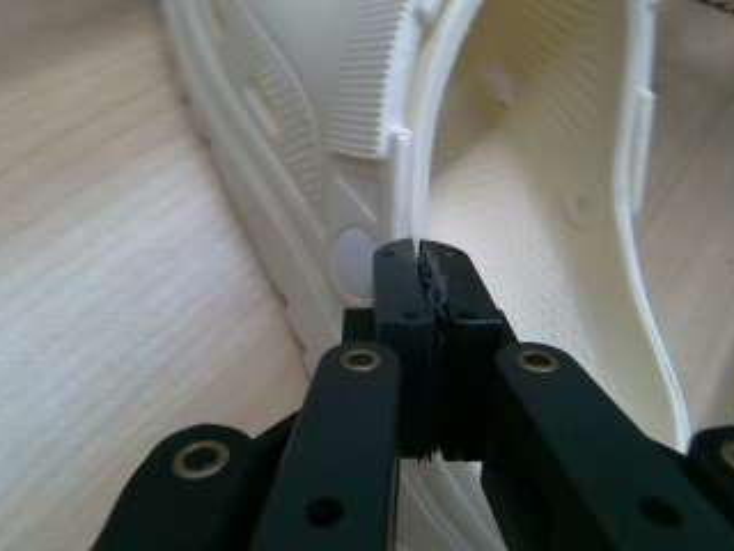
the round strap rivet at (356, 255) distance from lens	12.7 cm
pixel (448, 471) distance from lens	9.9 cm
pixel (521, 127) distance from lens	19.6 cm
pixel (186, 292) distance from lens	15.0 cm
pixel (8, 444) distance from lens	12.3 cm
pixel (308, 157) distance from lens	13.5 cm
